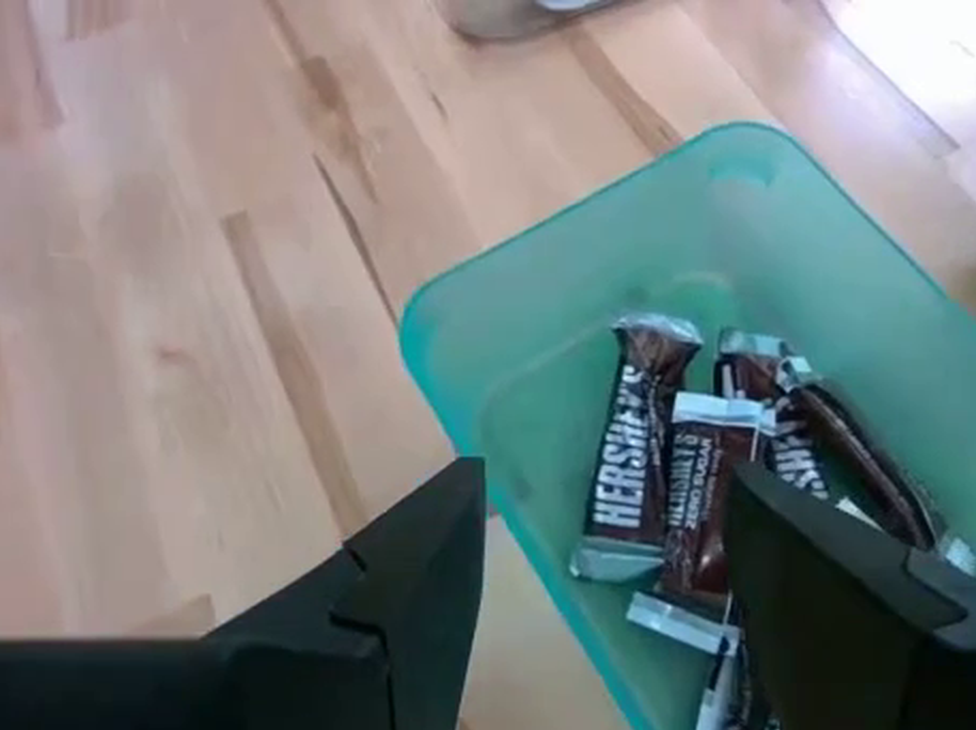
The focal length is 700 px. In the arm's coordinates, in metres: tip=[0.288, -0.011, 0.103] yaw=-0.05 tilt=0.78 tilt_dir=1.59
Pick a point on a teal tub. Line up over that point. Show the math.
Teal tub: pixel (517, 344)
Where the gripper would land: (614, 593)
Error right in the picture ≈ -0.031 m
Error up in the picture ≈ 0.081 m
Picture right, in the arm's axes = (cos(yaw), sin(yaw)) = (cos(-0.05), sin(-0.05)) = (0.999, -0.050)
Picture up, in the arm's axes = (-sin(yaw), cos(yaw)) = (0.050, 0.999)
Move = error right · picture right + error up · picture up = -0.031 · (0.999, -0.050) + 0.081 · (0.050, 0.999) = (-0.027, 0.082) m
Goal = tip + move = (0.288, -0.011) + (-0.027, 0.082) = (0.261, 0.071) m
Length of the move = √((-0.027)² + 0.082²) = 0.086 m
Lined up before the move (within 0.02 m)? 0.086 ≥ 0.02, so no
